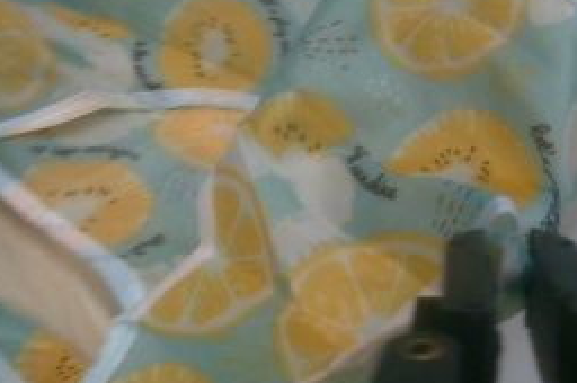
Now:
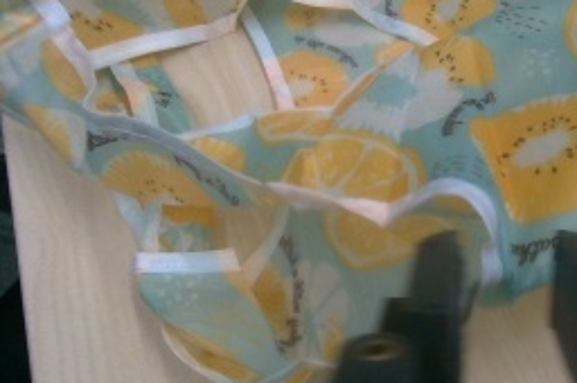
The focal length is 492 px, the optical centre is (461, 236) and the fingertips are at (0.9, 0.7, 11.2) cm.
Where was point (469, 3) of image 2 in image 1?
[235, 34]
